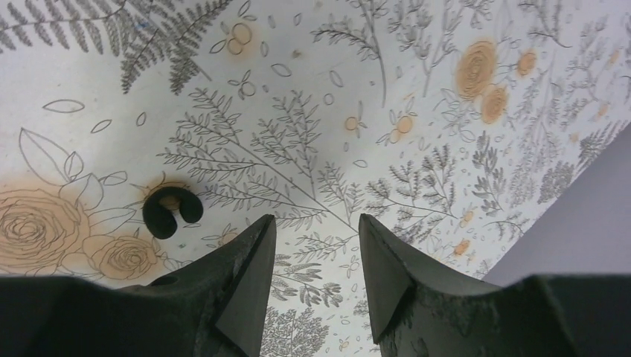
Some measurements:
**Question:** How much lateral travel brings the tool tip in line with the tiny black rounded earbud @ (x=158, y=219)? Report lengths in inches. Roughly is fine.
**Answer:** It comes to 3 inches to the left.

